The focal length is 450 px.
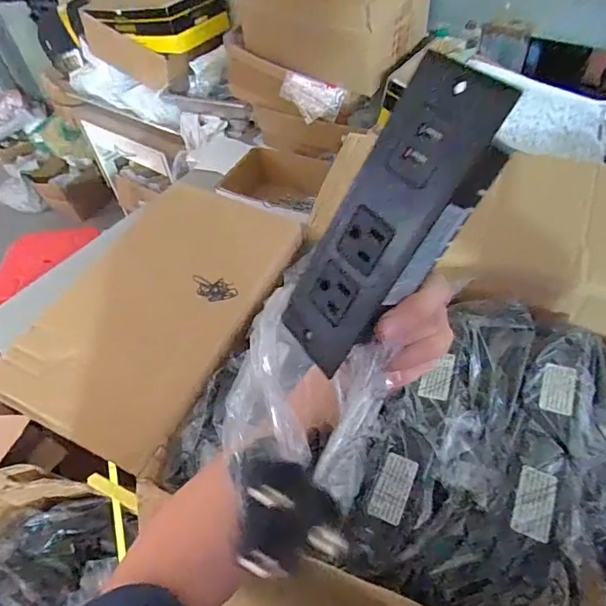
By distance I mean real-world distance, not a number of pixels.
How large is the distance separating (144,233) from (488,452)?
446 mm

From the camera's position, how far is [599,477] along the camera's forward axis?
369 millimetres

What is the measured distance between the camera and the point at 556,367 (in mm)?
483

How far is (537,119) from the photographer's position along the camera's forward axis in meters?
0.821

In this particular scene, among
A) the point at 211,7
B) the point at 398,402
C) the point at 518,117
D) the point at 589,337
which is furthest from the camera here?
the point at 211,7

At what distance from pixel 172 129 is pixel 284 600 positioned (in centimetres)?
122.1

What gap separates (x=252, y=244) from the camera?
558 mm

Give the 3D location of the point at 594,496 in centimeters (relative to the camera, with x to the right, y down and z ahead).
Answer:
(23.5, 15.6, 36.7)

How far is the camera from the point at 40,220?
243.3 centimetres

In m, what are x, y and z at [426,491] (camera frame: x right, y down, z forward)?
(0.113, 0.172, 0.415)

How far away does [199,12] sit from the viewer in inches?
47.98

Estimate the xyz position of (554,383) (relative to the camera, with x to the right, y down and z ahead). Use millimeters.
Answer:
(261, 84, 472)

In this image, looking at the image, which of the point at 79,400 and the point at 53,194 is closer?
the point at 79,400

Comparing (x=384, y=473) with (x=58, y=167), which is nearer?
(x=384, y=473)

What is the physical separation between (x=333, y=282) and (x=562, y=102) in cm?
82.0

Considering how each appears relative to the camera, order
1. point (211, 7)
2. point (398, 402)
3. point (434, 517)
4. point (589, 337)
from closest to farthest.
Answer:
point (434, 517)
point (398, 402)
point (589, 337)
point (211, 7)

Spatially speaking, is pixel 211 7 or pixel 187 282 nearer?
pixel 187 282

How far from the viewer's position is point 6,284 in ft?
4.613

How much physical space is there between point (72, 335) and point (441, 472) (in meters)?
0.395

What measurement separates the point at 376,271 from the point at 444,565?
30.0 centimetres

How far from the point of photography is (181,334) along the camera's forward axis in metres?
0.496

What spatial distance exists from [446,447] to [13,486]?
566 mm

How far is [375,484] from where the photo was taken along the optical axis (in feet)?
1.355
